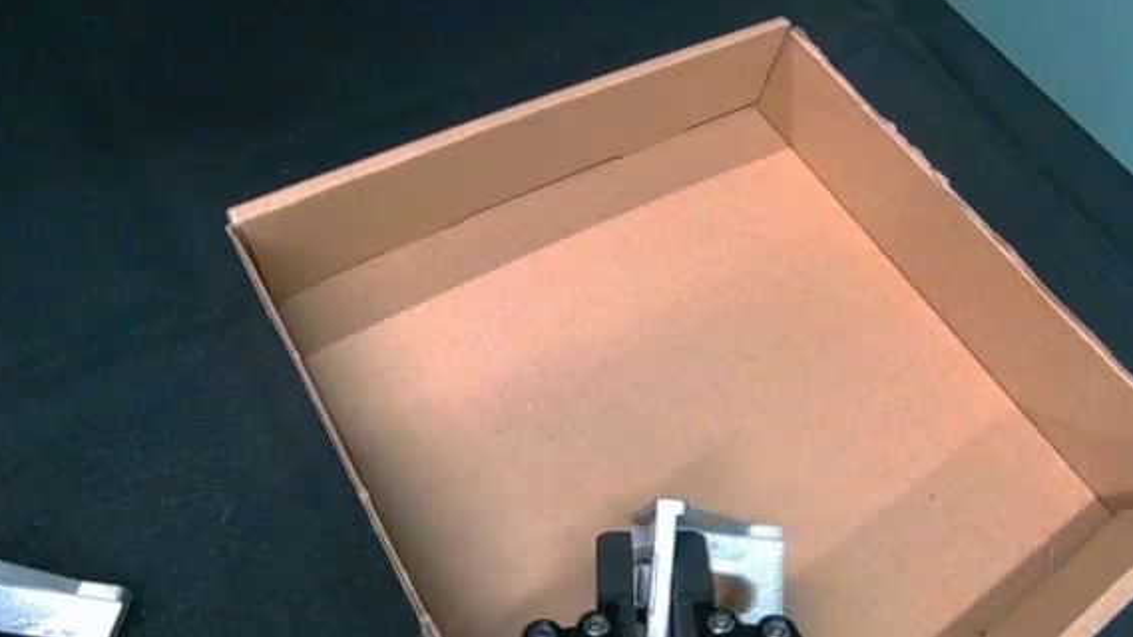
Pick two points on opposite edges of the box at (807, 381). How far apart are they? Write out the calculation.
Actual span ≈ 20.8 cm
Edges: (401, 578), (1030, 273)
Span in the image = √((1030 - 401)² + (578 - 273)²) = 699 px
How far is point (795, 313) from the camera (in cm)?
26.8
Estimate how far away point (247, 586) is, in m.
0.195
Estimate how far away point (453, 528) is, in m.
0.212
